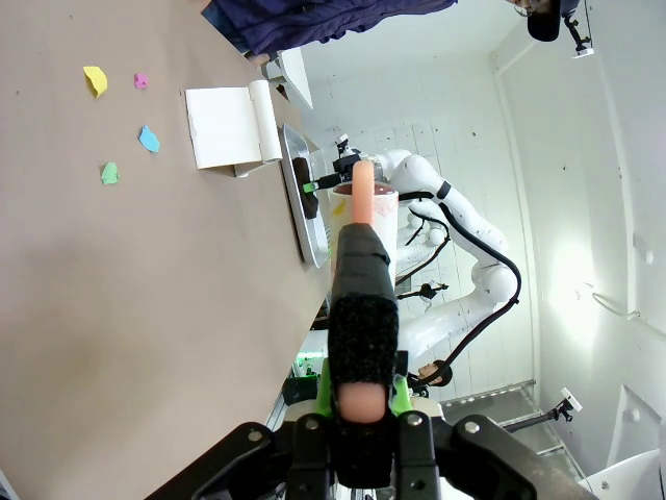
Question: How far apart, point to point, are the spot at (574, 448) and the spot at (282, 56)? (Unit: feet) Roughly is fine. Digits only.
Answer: 13

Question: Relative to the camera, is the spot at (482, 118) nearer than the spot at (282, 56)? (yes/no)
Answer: No.

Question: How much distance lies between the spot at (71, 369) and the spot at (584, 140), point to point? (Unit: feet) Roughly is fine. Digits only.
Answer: 10

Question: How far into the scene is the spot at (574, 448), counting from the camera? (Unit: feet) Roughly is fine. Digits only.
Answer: 9

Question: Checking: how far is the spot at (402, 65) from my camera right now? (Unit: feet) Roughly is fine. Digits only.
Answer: 12

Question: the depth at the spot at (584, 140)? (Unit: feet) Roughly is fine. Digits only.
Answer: 7

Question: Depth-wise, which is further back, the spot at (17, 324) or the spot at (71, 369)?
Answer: spot at (71, 369)

